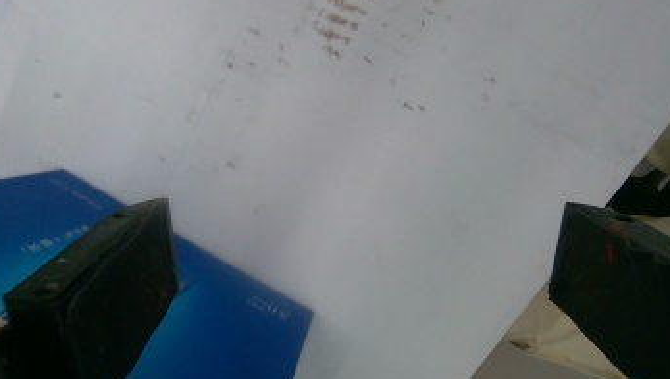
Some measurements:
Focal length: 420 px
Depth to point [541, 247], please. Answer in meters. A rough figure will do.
0.33

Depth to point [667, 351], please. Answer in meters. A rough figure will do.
0.07

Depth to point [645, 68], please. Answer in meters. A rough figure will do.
0.30

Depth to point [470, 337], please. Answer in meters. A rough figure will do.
0.35

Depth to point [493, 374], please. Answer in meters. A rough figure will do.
0.99

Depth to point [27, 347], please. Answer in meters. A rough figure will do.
0.06

